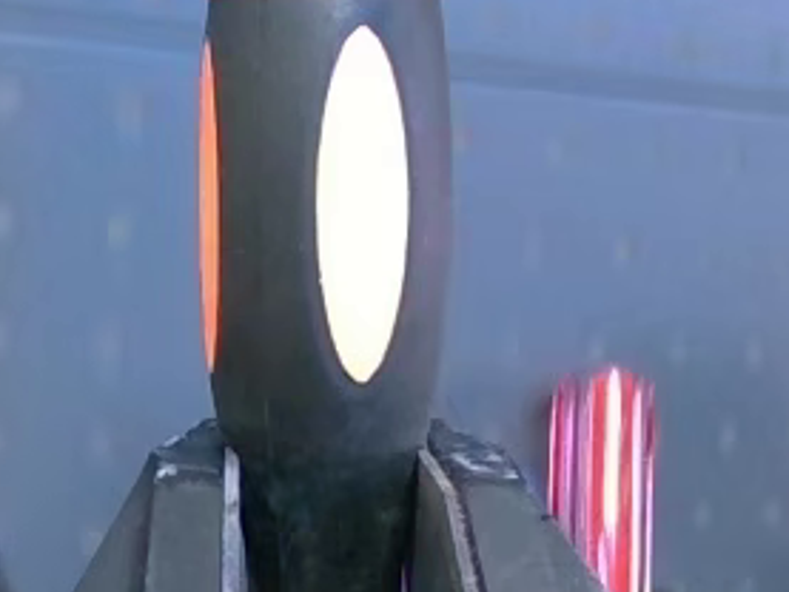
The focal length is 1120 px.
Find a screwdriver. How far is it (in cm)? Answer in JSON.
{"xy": [323, 55], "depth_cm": 10.0}
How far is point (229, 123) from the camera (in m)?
0.10
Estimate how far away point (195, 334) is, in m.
0.24
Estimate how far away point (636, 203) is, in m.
0.26
